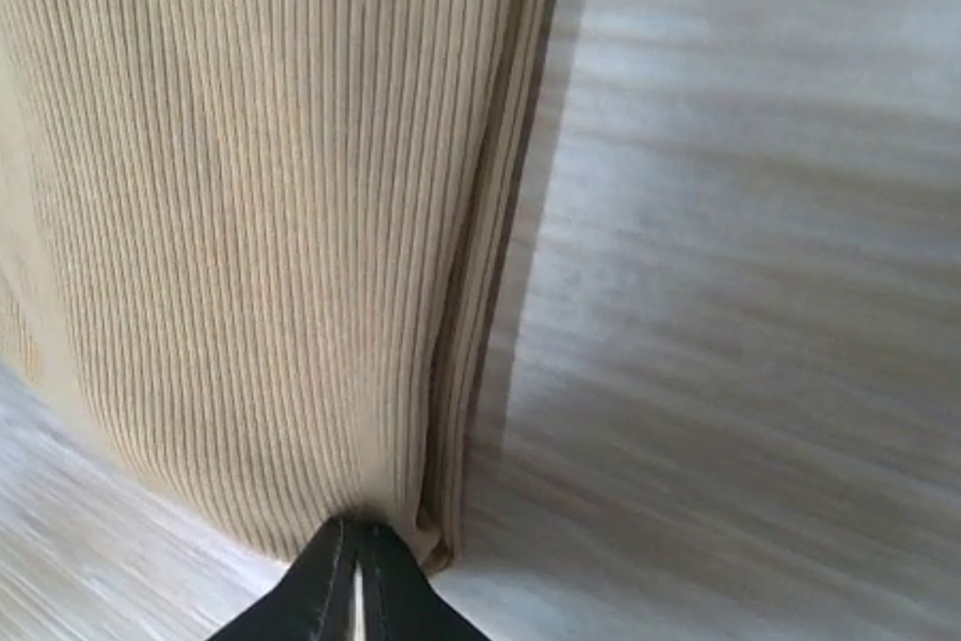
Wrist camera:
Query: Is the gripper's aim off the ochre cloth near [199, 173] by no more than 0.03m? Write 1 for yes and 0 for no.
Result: 0
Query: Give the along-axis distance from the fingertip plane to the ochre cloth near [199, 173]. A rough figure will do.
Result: The along-axis distance from the fingertips to the ochre cloth near [199, 173] works out to 3cm.
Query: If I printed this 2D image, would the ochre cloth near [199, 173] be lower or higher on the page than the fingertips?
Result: In the 2D image, the ochre cloth near [199, 173] appears higher than the fingertips.
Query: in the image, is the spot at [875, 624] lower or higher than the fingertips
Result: The spot at [875, 624] is lower in the image.
